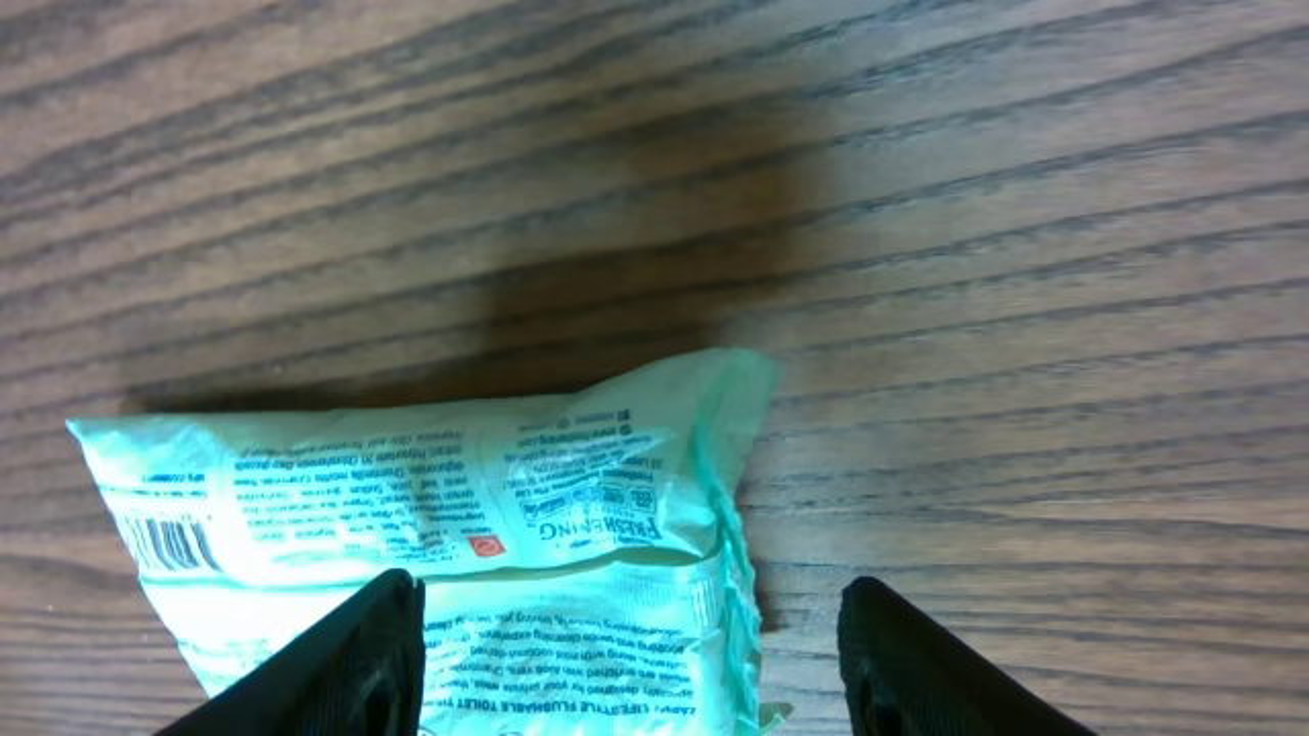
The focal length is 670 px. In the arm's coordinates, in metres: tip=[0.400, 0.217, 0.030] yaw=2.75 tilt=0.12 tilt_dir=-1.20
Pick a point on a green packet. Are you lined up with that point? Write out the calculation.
Green packet: at (543, 501)
Where the gripper would land: (651, 576)
Offset right in the image ≈ -0.017 m
Offset up in the image ≈ 0.012 m
Image right, in the arm's axes = (cos(yaw), sin(yaw)) = (cos(2.75), sin(2.75)) = (-0.924, 0.382)
Image up, in the arm's axes = (-sin(yaw), cos(yaw)) = (-0.382, -0.924)
Move = offset right × image right + offset up × image up = -0.017 × (-0.924, 0.382) + 0.012 × (-0.382, -0.924) = (0.011, -0.018) m
Goal = tip + move = (0.400, 0.217) + (0.011, -0.018) = (0.411, 0.199) m
Length of the move = √(0.011² + (-0.018)²) = 0.021 m
Lined up (within 0.02 m)? 0.021 ≥ 0.02, so no
